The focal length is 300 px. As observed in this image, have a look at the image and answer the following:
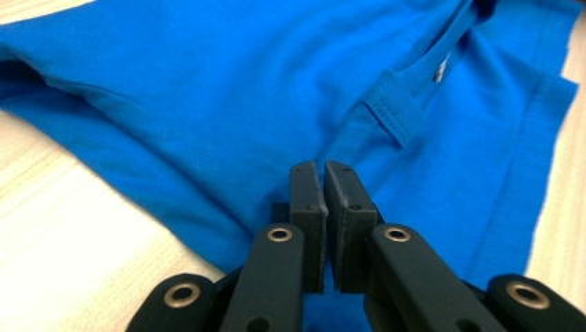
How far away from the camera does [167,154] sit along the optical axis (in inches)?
3.99

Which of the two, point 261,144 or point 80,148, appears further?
point 261,144

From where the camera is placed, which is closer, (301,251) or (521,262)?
(301,251)

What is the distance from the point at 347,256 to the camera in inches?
3.01

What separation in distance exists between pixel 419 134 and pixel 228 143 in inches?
3.83

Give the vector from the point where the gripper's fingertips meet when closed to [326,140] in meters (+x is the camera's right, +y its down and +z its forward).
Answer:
(0.006, -0.019, 0.022)

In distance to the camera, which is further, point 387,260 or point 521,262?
point 521,262

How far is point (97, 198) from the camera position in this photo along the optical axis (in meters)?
0.109

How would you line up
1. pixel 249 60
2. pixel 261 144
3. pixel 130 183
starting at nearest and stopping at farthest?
pixel 130 183
pixel 261 144
pixel 249 60

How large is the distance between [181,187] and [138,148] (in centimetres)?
2.2

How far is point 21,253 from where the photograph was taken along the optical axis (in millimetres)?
95

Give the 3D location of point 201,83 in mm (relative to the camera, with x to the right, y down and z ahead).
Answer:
(-41, -37, 135)

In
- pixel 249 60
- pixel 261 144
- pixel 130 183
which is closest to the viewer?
pixel 130 183

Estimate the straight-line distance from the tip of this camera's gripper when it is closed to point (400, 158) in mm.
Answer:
48

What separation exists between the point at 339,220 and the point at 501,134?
0.132 metres

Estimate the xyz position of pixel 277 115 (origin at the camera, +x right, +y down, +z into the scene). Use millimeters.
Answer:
(-7, -23, 135)

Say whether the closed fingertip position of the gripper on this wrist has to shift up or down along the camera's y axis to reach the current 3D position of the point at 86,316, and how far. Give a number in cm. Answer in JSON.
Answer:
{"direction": "down", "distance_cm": 3.8}

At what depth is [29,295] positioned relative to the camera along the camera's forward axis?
0.090 m

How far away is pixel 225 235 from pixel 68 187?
6.6 centimetres

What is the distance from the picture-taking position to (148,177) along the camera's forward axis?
0.097 meters

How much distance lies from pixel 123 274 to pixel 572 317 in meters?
0.112

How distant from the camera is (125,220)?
106 mm

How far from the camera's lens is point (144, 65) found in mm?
132

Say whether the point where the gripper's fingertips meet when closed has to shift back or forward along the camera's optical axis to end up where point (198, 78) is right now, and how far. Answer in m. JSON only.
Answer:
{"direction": "forward", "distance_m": 0.023}

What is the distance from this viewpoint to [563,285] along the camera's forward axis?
10.6 cm

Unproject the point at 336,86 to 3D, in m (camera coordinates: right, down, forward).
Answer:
(0.023, -0.042, 0.160)
